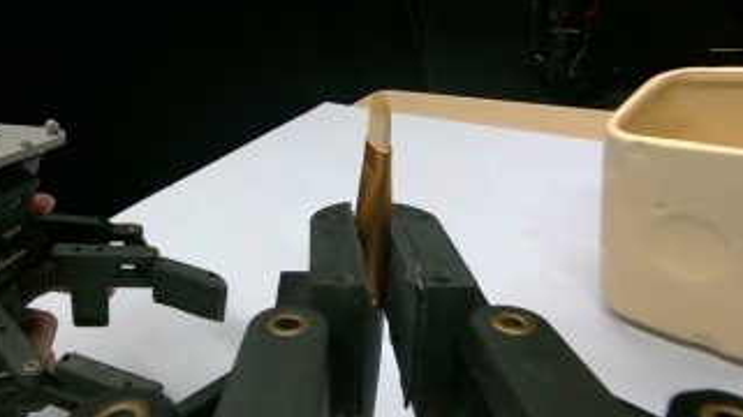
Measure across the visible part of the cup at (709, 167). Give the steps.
Real size ~ 13.3 cm
Endpoints: (709, 68), (709, 348)
Apparent size = 348 - 68 = 280 px
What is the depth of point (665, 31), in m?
1.671
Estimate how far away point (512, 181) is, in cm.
40.7
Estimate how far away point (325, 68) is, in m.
1.770
